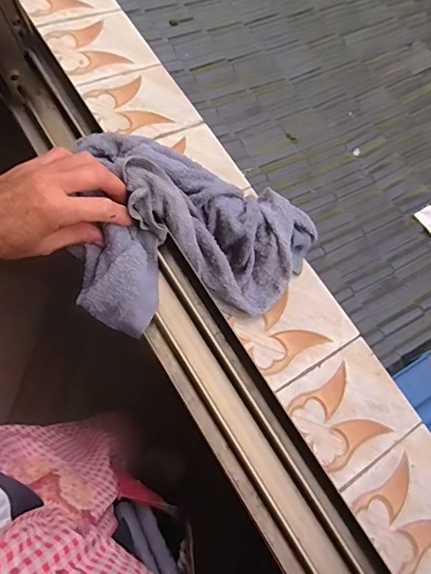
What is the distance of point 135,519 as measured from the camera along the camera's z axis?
50.8cm

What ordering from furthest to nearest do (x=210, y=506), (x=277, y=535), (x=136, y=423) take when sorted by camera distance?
(x=136, y=423) → (x=210, y=506) → (x=277, y=535)

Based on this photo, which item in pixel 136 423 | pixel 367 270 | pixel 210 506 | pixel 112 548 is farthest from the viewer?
pixel 367 270

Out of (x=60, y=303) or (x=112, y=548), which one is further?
(x=60, y=303)

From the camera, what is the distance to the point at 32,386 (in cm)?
133.2

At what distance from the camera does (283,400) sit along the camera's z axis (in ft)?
1.38

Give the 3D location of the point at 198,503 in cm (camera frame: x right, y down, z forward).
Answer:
(-4.2, 54.5, 114.7)

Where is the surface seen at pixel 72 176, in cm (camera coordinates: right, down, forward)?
(-11.5, -8.9, 36.8)

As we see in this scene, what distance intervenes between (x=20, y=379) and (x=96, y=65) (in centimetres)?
104.4

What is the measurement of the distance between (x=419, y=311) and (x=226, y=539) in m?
1.73

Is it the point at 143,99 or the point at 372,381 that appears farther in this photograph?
the point at 143,99

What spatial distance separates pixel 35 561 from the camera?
0.25m

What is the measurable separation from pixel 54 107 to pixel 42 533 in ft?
1.32

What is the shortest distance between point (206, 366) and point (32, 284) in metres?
1.19

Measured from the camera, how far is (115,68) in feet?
1.79

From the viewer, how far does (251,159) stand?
251.9 centimetres

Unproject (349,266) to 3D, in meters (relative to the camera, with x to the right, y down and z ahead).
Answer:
(0.708, -0.107, 2.413)

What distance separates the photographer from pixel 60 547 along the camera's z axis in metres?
0.27

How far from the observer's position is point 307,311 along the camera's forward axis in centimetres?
46.6

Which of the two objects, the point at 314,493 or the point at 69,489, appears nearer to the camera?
the point at 314,493

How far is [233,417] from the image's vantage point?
15.44 inches

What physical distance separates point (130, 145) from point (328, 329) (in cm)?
26.2

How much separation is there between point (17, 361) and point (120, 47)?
1.06m
